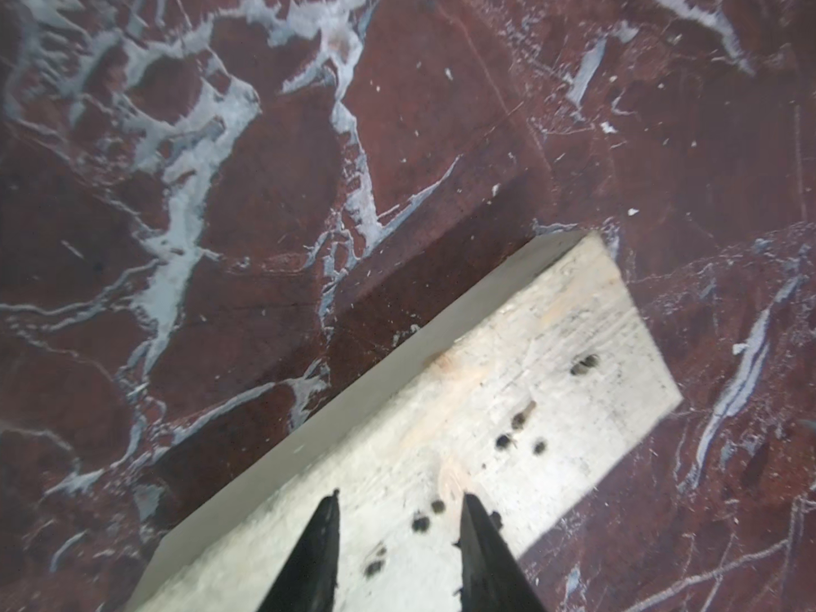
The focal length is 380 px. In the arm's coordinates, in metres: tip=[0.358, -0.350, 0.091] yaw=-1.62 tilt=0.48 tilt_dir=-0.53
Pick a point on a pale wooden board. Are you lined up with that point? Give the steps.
Pale wooden board: pixel (419, 453)
Spot straight below the gripper: (374, 449)
Offset right in the picture ≈ 0.016 m
Offset up in the picture ≈ -0.003 m
Picture right, in the arm's axes = (cos(yaw), sin(yaw)) = (cos(-1.62), sin(-1.62)) = (-0.049, -0.999)
Picture up, in the arm's axes = (-sin(yaw), cos(yaw)) = (0.999, -0.049)
Move = offset right · picture right + offset up · picture up = 0.016 · (-0.049, -0.999) + (-0.003) · (0.999, -0.049) = (-0.004, -0.016) m
Target = tip + move = (0.358, -0.350) + (-0.004, -0.016) = (0.354, -0.366) m
Length of the move = √((-0.004)² + (-0.016)²) = 0.016 m
Lined up (within 0.02 m)? 0.016 < 0.02, so yes
